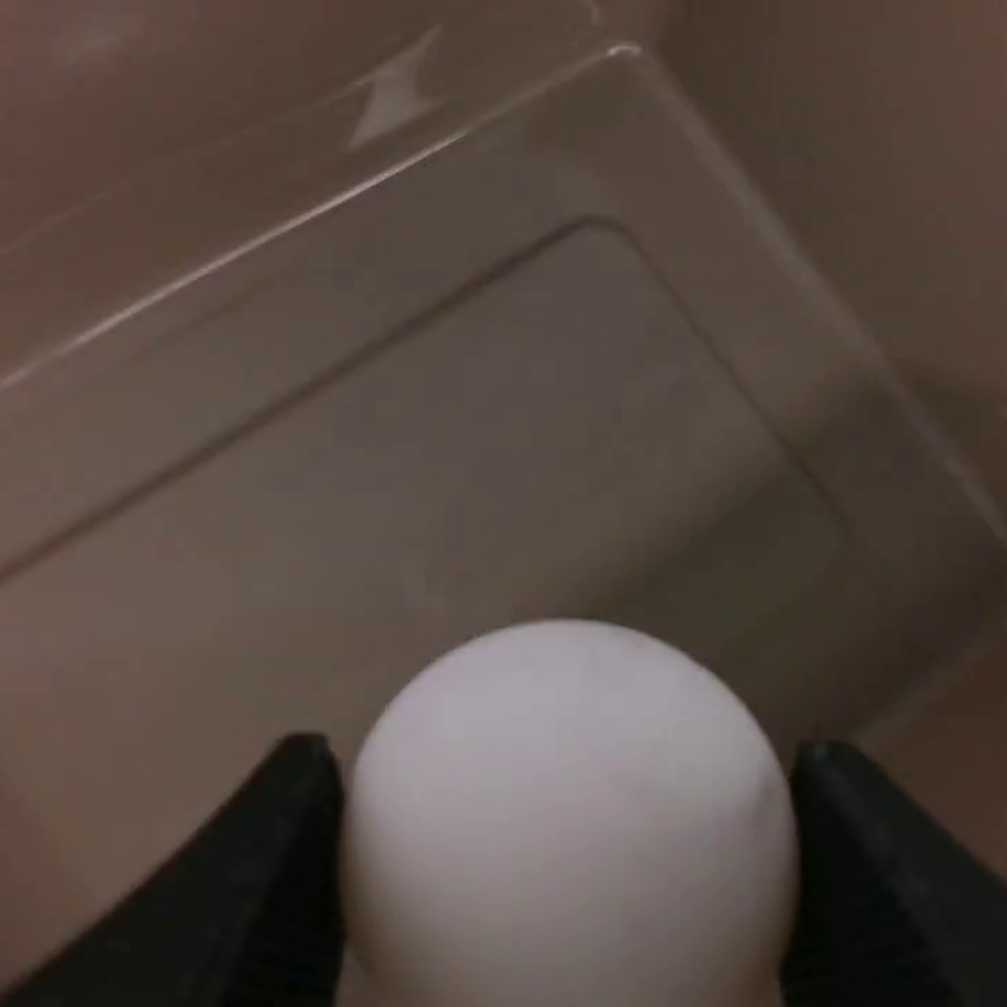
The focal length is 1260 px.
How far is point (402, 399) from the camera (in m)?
0.29
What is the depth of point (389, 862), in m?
0.10
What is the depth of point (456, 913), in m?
0.10
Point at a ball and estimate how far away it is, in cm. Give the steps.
Position in the image: (567, 834)
Edge pixels: (346, 813), (792, 813)
Apparent size = 792 - 346 = 446 px
Actual size: about 3.8 cm
Depth = focal length * actual size / apparent size = 1260 * 3.8 / 446 = 10.7 cm
